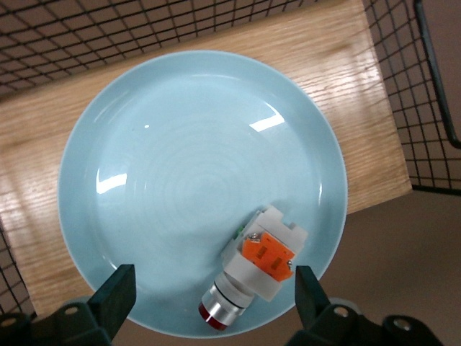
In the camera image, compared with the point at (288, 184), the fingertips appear lower.
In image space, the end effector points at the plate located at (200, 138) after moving up.
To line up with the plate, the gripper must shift left.
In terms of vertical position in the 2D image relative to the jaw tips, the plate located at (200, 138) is further up.
